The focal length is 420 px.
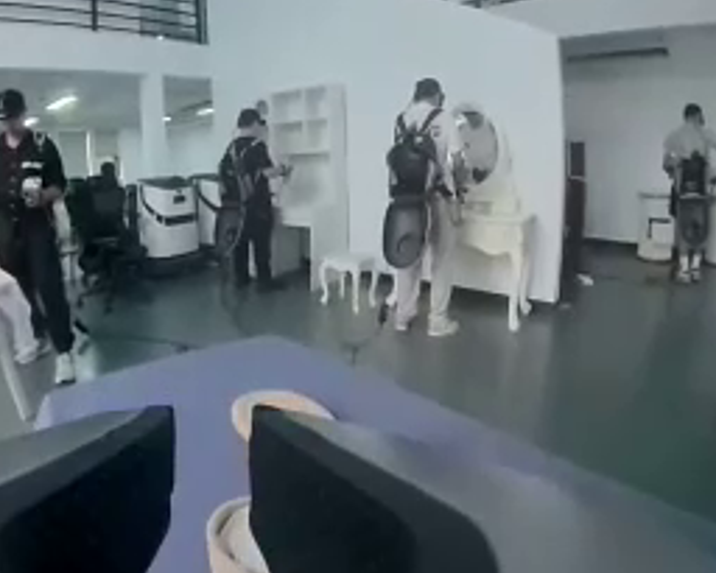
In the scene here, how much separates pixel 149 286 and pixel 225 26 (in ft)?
10.580

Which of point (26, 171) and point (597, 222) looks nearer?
point (26, 171)

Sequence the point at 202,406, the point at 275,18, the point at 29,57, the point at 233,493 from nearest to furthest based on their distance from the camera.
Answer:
1. the point at 233,493
2. the point at 202,406
3. the point at 29,57
4. the point at 275,18

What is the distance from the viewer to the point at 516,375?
252.2cm

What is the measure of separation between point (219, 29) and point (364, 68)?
2.154 meters

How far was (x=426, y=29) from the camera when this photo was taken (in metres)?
3.194

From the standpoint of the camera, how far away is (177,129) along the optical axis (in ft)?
22.736

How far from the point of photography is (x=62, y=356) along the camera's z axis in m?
2.152

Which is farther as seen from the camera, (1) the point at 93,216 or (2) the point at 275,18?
(2) the point at 275,18

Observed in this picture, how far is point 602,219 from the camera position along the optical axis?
198.16 inches

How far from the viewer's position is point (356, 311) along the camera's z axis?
11.108 ft

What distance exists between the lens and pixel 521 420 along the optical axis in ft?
6.963

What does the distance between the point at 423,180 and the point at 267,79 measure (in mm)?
2523

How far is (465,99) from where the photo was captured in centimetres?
324.9

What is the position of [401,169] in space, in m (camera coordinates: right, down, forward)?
(0.293, -0.725, 2.660)

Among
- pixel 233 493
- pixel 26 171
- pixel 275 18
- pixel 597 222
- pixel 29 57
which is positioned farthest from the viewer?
pixel 597 222

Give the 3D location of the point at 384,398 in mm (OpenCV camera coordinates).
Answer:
(60, 236, 930)

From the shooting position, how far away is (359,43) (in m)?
3.497

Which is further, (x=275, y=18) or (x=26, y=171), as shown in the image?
(x=275, y=18)

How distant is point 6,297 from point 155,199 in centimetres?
258.1

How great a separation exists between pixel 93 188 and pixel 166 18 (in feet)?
9.150

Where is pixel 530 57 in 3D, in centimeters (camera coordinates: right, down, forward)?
(137.3, -161.1, 291.8)

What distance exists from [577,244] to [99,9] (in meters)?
5.857
